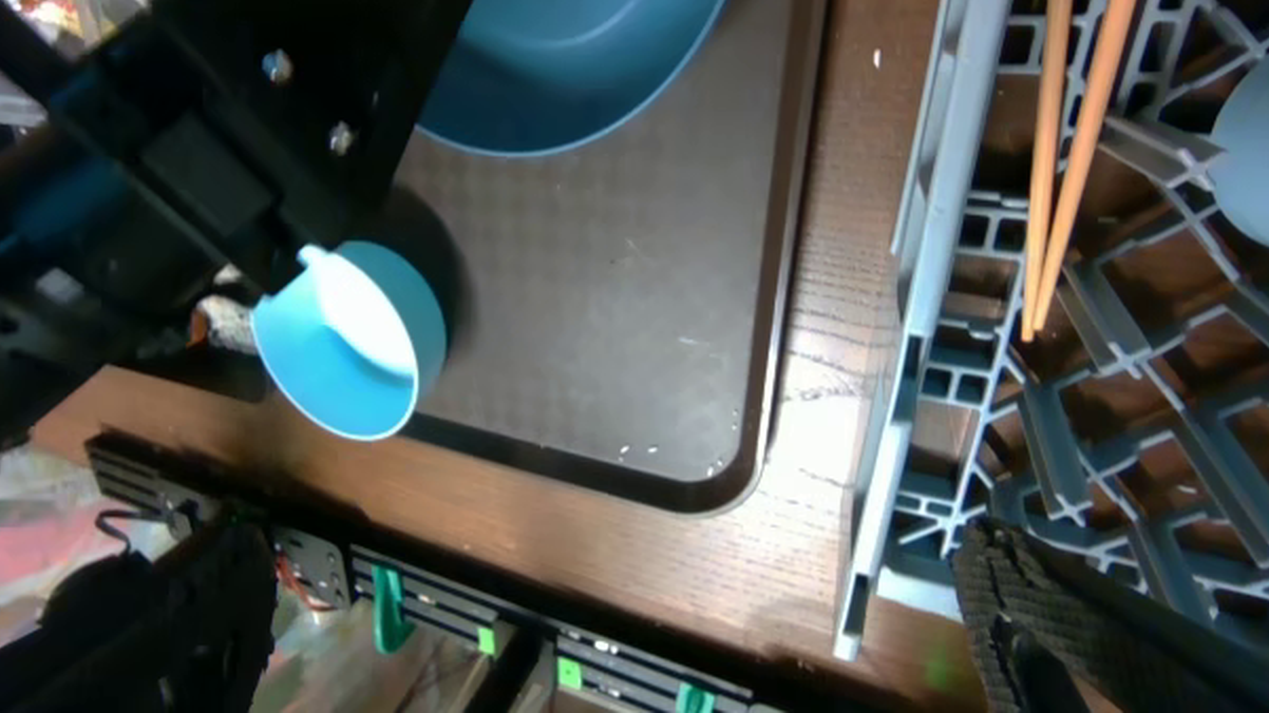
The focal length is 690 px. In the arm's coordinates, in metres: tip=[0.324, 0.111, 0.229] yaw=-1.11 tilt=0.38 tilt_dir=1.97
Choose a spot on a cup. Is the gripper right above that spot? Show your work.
Cup: pixel (347, 330)
Where the gripper would land: (810, 211)
Gap right in the picture ≈ -0.273 m
Gap up in the picture ≈ -0.103 m
Picture right, in the arm's axes = (cos(yaw), sin(yaw)) = (cos(-1.11), sin(-1.11)) = (0.445, -0.896)
Picture up, in the arm's axes = (-sin(yaw), cos(yaw)) = (0.896, 0.445)
Move = gap right × picture right + gap up × picture up = -0.273 × (0.445, -0.896) + (-0.103) × (0.896, 0.445) = (-0.214, 0.199) m
Goal = tip + move = (0.324, 0.111) + (-0.214, 0.199) = (0.110, 0.310) m
Distance to move = √((-0.214)² + 0.199²) = 0.292 m
Lined up (within 0.02 m)? 0.292 ≥ 0.02, so no
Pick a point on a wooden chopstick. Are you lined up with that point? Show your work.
Wooden chopstick: pixel (1103, 79)
Where the gripper would land: (810, 211)
Gap right in the picture ≈ 0.088 m
Gap up in the picture ≈ 0.059 m
Picture right, in the arm's axes = (cos(yaw), sin(yaw)) = (cos(-1.11), sin(-1.11)) = (0.445, -0.896)
Picture up, in the arm's axes = (-sin(yaw), cos(yaw)) = (0.896, 0.445)
Move = gap right × picture right + gap up × picture up = 0.088 × (0.445, -0.896) + 0.059 × (0.896, 0.445) = (0.092, -0.053) m
Goal = tip + move = (0.324, 0.111) + (0.092, -0.053) = (0.416, 0.058) m
Distance to move = √(0.092² + (-0.053)²) = 0.106 m
Lined up (within 0.02 m)? 0.106 ≥ 0.02, so no
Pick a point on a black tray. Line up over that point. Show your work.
Black tray: pixel (623, 237)
Where the gripper would land: (810, 211)
Gap right in the picture ≈ -0.087 m
Gap up in the picture ≈ -0.022 m
Picture right, in the arm's axes = (cos(yaw), sin(yaw)) = (cos(-1.11), sin(-1.11)) = (0.445, -0.896)
Picture up, in the arm's axes = (-sin(yaw), cos(yaw)) = (0.896, 0.445)
Move = gap right × picture right + gap up × picture up = -0.087 × (0.445, -0.896) + (-0.022) × (0.896, 0.445) = (-0.058, 0.068) m
Goal = tip + move = (0.324, 0.111) + (-0.058, 0.068) = (0.266, 0.179) m
Distance to move = √((-0.058)² + 0.068²) = 0.089 m
Lined up to begin with (within 0.02 m)? 0.089 ≥ 0.02, so no
